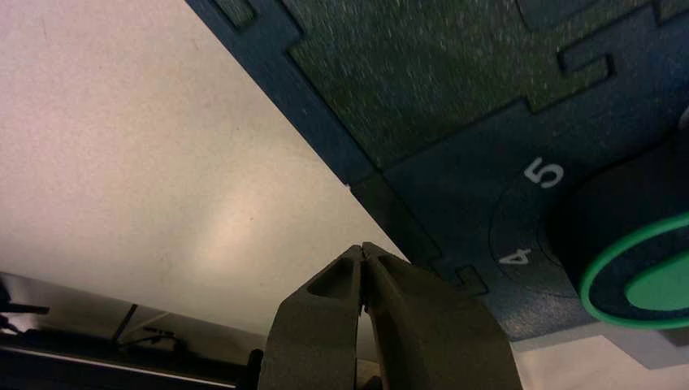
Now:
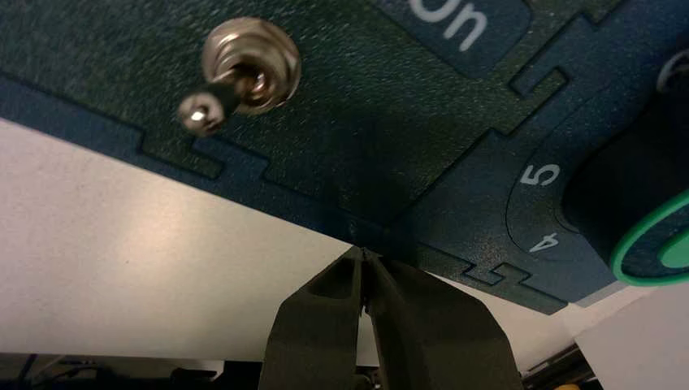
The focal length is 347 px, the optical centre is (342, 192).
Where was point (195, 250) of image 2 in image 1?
[319, 212]
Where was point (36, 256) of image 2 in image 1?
[175, 200]
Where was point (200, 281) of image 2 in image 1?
[313, 249]
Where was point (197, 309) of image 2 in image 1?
[301, 280]
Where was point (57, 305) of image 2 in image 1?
[176, 256]
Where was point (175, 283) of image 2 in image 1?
[289, 247]
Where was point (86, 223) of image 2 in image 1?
[228, 169]
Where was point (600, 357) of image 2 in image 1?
out of view
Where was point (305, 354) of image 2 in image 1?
on the gripper
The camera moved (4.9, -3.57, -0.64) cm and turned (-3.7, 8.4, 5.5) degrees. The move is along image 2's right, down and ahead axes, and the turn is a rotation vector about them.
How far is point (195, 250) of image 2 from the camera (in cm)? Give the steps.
In image 1: (319, 212)
Lens distortion: small
With the camera's turn undone = (319, 212) rotated by (3.7, -8.4, -5.5) degrees = (268, 194)
Disparity in x = 268 - 195 = 73 px
Pixels from centre = 268 - 342 = -74 px
Depth = (focal length × move right - pixels from centre × move ahead) / disparity = (347 × 4.9 - (-74) × (-0.64)) / 73 = (1700.3 - 47.36) / 73 = 1652.94 / 73 = 22.6 cm
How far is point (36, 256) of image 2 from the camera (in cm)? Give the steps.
In image 1: (175, 200)
Lens distortion: small
With the camera's turn undone = (175, 200) rotated by (3.7, -8.4, -5.5) degrees = (108, 197)
Disparity in x = 108 - 36 = 72 px
Pixels from centre = 108 - 342 = -234 px
Depth = (focal length × move right - pixels from centre × move ahead) / disparity = (347 × 4.9 - (-234) × (-0.64)) / 72 = (1700.3 - 149.76) / 72 = 1550.54 / 72 = 21.5 cm
